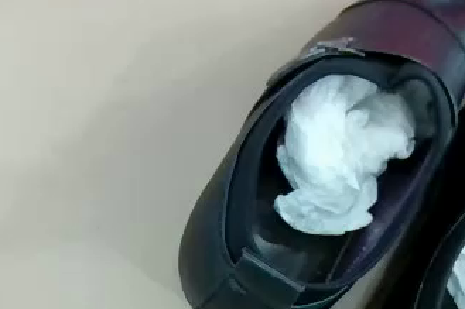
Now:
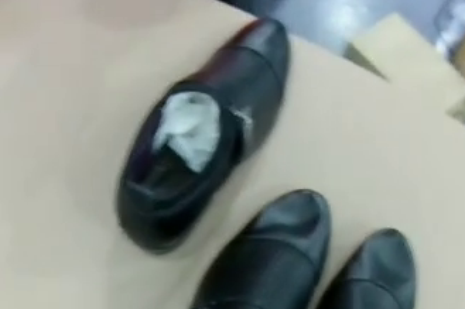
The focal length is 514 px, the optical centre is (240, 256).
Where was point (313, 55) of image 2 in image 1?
out of view
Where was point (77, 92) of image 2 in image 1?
[248, 90]
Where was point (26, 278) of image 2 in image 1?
out of view
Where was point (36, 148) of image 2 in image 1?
[166, 187]
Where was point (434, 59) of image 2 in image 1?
out of view
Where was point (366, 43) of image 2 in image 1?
out of view
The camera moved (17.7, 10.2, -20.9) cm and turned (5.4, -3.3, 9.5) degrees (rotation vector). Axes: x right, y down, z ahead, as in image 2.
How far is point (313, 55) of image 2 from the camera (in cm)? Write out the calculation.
Same point in image 1: out of view, so can't triangulate
Depth ≈ 52.8 cm
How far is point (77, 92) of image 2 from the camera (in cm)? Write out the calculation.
Same point in image 1: (248, 90)
Lens distortion: too large to triangulate
Depth ≈ 49.7 cm
